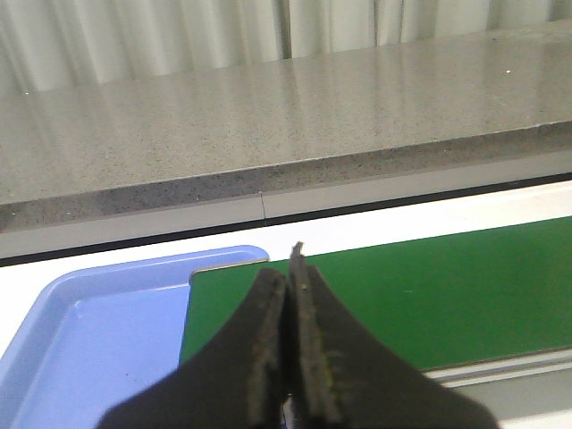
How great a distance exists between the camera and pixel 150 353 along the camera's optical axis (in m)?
0.43

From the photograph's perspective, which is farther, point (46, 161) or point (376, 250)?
point (46, 161)

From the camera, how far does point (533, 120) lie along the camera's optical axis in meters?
0.60

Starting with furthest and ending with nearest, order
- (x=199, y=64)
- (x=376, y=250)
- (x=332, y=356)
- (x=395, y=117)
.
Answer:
(x=199, y=64) > (x=395, y=117) > (x=376, y=250) > (x=332, y=356)

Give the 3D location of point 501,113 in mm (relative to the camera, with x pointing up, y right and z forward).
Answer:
(118, 308, 636)

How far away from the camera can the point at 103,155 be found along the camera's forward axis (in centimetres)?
67.2

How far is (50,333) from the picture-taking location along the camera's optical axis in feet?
1.53

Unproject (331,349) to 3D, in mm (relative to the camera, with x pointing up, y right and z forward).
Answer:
(-25, 7, 71)

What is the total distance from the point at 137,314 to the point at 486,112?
54.3 cm

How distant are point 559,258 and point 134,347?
40.7cm

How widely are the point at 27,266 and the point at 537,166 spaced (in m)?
0.71

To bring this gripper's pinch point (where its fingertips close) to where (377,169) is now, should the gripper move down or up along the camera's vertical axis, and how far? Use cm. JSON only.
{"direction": "up", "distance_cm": 7.0}

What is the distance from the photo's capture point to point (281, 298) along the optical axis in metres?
0.09

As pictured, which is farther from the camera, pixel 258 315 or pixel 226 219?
pixel 226 219

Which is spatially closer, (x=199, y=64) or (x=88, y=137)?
(x=88, y=137)

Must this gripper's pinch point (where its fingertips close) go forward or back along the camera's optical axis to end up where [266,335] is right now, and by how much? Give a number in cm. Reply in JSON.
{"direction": "back", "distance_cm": 4.1}

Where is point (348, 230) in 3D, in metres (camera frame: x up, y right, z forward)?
(-0.045, 0.082, 0.585)

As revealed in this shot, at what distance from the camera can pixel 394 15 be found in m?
1.11

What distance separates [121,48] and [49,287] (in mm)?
771

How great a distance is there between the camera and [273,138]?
657 millimetres

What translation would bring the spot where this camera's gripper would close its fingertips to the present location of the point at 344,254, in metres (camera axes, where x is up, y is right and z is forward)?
(-0.023, 0.057, 0.312)

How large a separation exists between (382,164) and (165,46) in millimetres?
738

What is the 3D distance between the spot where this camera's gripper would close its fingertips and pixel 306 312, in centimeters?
3.3

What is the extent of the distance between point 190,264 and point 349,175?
9.35 inches

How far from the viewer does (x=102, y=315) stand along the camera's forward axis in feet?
1.61

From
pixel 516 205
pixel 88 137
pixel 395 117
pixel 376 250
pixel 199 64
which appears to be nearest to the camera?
pixel 376 250

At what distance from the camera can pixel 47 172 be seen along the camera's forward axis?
0.64 meters
